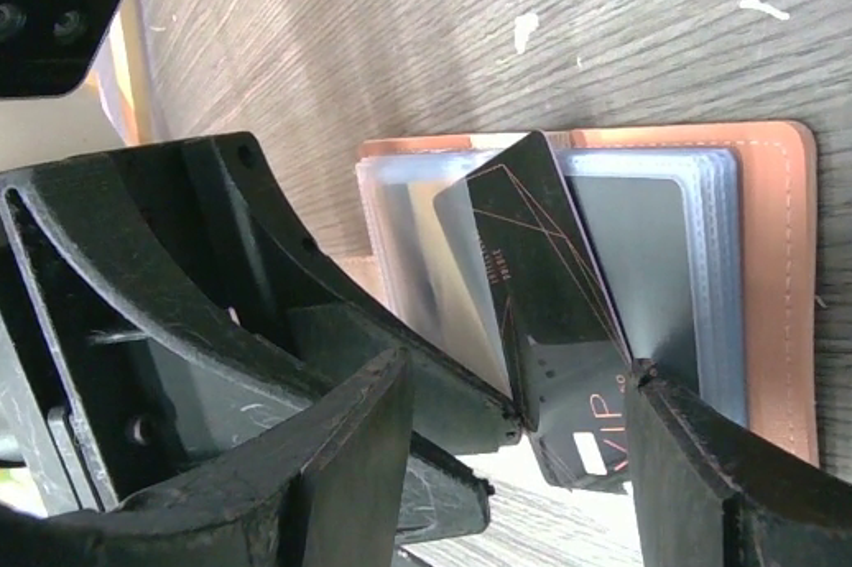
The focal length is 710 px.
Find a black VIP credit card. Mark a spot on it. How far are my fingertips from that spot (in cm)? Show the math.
Where the fingertips would meet: pixel (516, 374), depth ≈ 14.9 cm
Black VIP credit card: pixel (556, 319), depth ≈ 16.6 cm
Forward = object depth - fingertip depth = 16.6 - 14.9 = 1.7 cm
Right of the fingertips ≈ 0.9 cm
Down from the fingertips ≈ -1.1 cm
Straight-line distance = √(forward² + right² + down²) = √(1.7² + 0.9² + (-1.1)²) = 2.2 cm
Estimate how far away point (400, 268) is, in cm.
22.7
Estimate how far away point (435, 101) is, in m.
0.206
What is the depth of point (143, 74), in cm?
45.8
